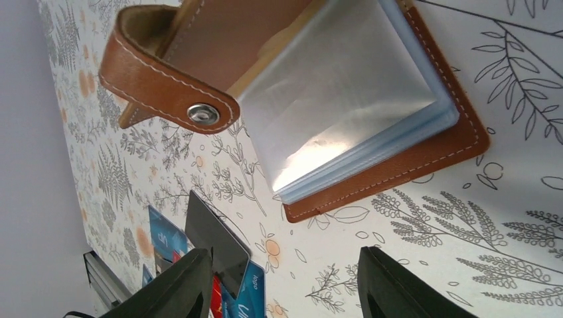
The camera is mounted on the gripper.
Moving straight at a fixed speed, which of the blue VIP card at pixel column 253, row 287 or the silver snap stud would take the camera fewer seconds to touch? the silver snap stud
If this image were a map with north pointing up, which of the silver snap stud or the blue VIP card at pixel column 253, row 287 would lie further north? the silver snap stud
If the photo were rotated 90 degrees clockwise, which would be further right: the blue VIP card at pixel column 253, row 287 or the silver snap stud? the silver snap stud
